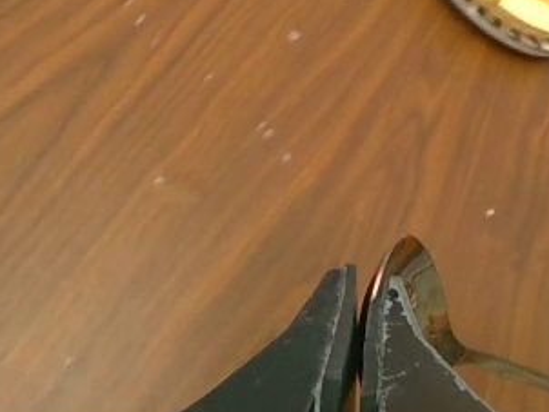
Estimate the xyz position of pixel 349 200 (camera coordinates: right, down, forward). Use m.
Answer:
(0.050, -0.004, 0.463)

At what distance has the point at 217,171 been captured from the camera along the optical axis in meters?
0.430

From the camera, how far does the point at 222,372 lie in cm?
37.4

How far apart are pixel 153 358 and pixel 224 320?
0.042 meters

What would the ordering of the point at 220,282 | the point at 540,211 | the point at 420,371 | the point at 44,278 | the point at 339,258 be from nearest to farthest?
1. the point at 420,371
2. the point at 44,278
3. the point at 220,282
4. the point at 339,258
5. the point at 540,211

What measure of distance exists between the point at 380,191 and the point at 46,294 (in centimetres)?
22.0

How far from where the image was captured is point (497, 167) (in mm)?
543

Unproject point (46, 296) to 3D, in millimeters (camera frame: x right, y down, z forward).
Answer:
(-105, 42, 357)

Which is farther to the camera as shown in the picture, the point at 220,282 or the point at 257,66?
the point at 257,66

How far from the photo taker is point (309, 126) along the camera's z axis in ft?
1.572

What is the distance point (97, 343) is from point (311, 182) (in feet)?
0.545

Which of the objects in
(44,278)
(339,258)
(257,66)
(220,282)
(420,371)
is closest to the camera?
(420,371)

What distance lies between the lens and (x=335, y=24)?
21.26 inches

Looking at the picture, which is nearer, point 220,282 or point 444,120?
point 220,282

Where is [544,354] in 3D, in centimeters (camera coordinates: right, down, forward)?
(18.5, 10.3, 46.9)

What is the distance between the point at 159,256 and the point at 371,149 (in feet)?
0.576

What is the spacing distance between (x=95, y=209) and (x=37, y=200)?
28 millimetres

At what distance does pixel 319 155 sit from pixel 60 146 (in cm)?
15.8

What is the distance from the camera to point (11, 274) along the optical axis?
35.6cm

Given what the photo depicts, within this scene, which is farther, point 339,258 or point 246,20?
point 246,20

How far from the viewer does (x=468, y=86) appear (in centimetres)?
57.6

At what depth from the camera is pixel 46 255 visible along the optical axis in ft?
1.203

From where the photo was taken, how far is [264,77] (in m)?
0.482
